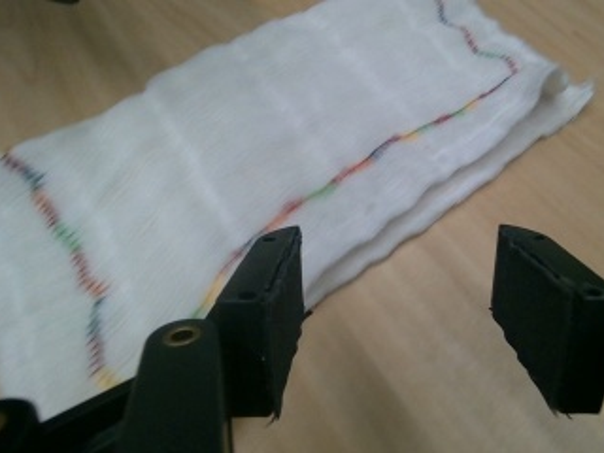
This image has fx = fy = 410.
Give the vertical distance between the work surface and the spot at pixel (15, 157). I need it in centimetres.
0.0 centimeters
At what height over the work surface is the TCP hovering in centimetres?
5.0 centimeters
